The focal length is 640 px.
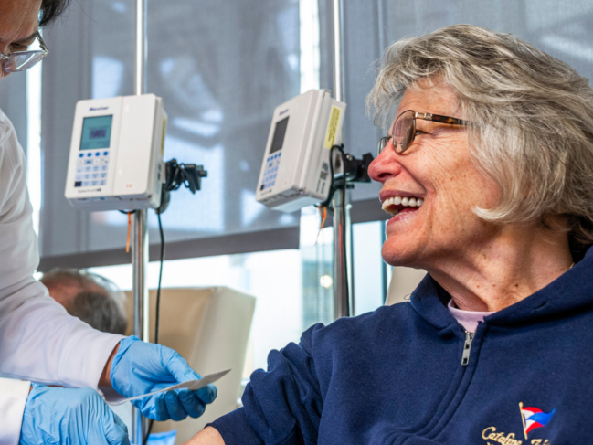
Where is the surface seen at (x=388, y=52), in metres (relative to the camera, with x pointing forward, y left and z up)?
(1.17, -0.17, 0.31)

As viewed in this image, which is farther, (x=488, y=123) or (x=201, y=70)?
(x=201, y=70)

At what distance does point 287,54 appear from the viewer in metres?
2.46

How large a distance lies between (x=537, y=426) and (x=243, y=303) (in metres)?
1.67

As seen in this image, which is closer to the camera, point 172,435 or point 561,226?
point 561,226

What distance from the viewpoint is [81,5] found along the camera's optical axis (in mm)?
3064

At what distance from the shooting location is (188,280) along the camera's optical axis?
2.68 m

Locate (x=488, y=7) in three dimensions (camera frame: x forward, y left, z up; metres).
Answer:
(1.91, -0.58, 0.65)

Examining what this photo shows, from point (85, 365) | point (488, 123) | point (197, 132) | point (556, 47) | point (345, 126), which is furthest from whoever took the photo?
point (197, 132)

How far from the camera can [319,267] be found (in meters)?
2.26

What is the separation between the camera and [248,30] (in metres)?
2.55

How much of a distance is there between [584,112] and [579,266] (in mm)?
266

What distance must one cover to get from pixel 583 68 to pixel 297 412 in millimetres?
1280

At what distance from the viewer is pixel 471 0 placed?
194 cm

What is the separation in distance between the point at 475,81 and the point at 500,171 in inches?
6.1

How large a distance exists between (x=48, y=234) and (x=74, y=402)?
231 centimetres

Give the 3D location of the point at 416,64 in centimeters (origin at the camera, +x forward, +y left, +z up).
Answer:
(109, -21, 27)

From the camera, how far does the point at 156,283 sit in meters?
2.75

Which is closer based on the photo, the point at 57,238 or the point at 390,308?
the point at 390,308

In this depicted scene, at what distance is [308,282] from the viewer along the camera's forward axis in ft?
7.87

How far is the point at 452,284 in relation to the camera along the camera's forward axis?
1.05m

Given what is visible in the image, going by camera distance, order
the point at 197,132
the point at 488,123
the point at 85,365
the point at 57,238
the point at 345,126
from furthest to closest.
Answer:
the point at 57,238
the point at 197,132
the point at 345,126
the point at 85,365
the point at 488,123

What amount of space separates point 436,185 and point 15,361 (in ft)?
3.33
